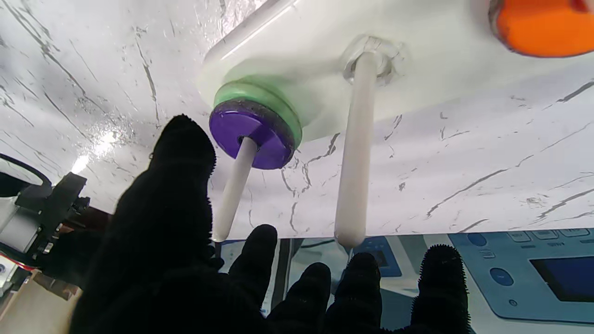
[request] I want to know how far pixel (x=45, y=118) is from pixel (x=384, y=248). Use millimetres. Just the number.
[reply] 584
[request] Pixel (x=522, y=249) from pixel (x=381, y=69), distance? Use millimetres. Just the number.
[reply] 452
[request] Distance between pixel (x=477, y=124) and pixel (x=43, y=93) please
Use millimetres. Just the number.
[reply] 360
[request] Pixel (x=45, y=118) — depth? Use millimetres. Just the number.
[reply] 281
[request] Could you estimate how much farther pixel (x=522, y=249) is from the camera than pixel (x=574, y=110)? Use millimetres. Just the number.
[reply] 261
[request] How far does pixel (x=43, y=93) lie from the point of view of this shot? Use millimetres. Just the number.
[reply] 237
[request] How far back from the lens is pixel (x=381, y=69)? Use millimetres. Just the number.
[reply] 118
